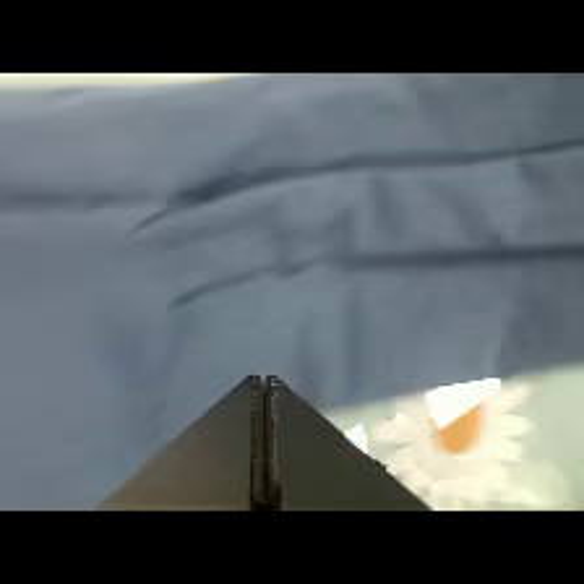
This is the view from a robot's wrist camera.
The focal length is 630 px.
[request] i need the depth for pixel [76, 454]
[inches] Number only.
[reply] 10.1
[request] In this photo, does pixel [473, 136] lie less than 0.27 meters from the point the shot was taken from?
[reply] no
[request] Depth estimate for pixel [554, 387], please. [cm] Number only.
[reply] 40.3
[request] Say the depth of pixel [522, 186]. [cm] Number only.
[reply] 37.6
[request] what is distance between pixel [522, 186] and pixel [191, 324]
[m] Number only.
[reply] 0.224
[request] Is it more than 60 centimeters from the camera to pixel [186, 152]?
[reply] no
